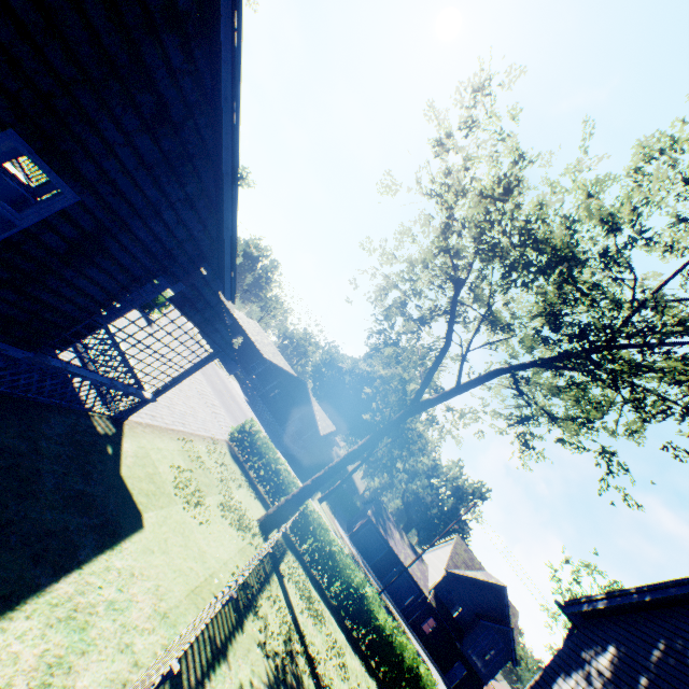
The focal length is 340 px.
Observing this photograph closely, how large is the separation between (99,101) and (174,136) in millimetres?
945

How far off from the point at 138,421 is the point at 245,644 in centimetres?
684

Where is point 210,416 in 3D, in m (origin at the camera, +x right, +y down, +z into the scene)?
(-7.61, 4.07, 19.56)

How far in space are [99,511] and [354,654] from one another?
1422 centimetres

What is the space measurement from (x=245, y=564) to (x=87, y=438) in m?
6.04

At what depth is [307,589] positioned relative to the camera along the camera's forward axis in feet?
49.1

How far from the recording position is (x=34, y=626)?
14.5ft

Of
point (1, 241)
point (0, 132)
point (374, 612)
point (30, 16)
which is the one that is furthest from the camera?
point (374, 612)

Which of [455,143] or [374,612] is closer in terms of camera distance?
[455,143]

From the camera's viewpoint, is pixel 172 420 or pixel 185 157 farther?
pixel 172 420

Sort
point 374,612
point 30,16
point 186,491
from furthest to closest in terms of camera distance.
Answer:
point 374,612 > point 186,491 > point 30,16

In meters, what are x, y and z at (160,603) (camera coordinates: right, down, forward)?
(-3.54, 5.00, 6.65)

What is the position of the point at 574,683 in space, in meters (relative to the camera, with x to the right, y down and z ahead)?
(5.24, 7.72, 7.86)

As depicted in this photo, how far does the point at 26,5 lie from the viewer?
3.09 meters

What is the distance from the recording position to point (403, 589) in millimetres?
39750

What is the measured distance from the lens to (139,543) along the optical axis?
722cm

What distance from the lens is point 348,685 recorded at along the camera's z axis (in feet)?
40.1

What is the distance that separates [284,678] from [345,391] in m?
57.3

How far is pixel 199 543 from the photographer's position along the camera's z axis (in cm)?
941

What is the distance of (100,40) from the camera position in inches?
140

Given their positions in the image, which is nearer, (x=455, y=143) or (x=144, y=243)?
(x=144, y=243)

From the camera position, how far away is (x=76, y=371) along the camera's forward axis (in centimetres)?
708

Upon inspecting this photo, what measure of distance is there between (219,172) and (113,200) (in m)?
1.57
